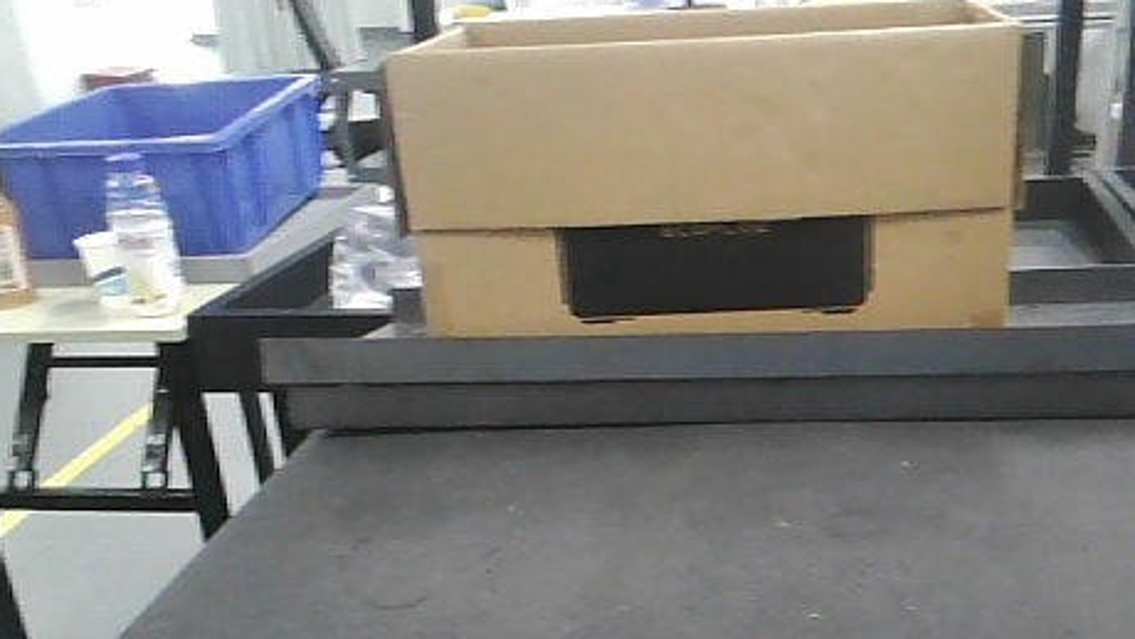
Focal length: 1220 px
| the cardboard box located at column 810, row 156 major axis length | 0.442 m |
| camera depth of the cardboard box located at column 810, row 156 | 0.885 m |
